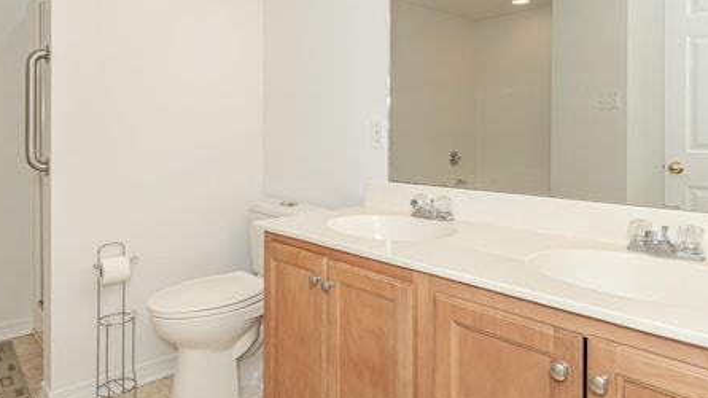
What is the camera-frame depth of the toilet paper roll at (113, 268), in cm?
200.0
